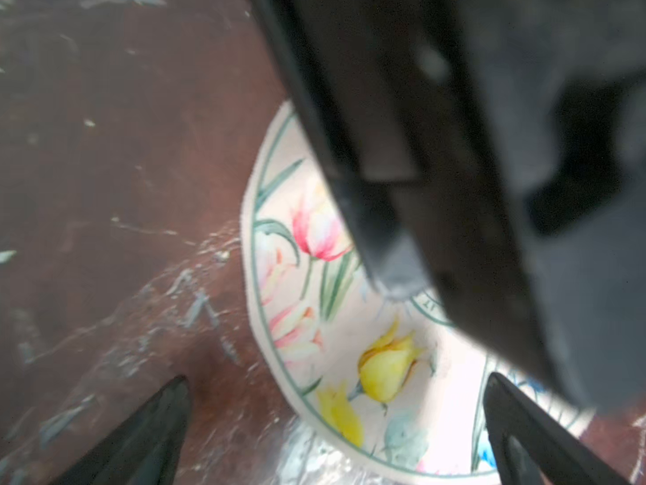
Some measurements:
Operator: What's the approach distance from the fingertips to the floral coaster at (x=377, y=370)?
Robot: 1.5 cm
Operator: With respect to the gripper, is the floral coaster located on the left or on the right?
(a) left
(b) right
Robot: (b)
